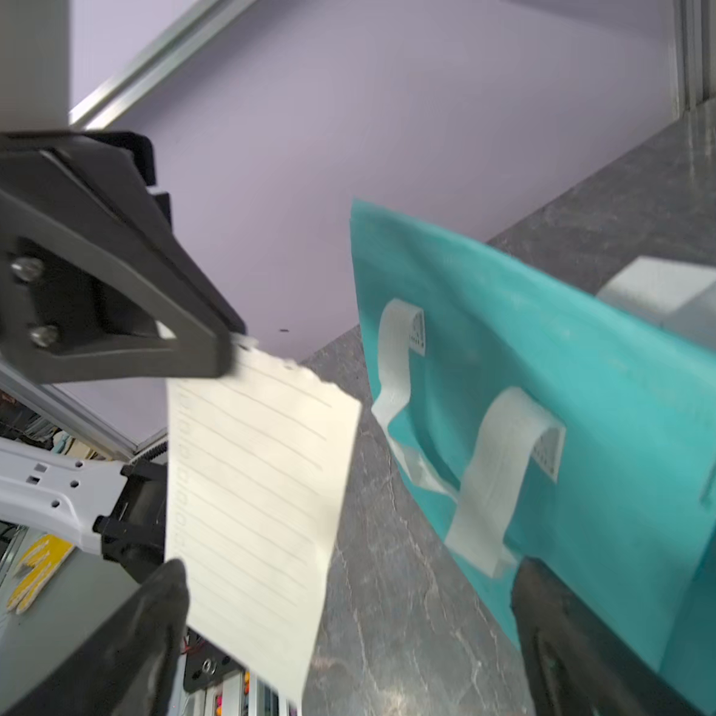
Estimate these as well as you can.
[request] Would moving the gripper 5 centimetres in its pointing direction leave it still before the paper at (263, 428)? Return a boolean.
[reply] False
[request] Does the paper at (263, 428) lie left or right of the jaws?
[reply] Left
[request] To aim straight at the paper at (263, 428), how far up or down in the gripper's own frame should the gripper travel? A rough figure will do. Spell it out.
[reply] Two centimetres up
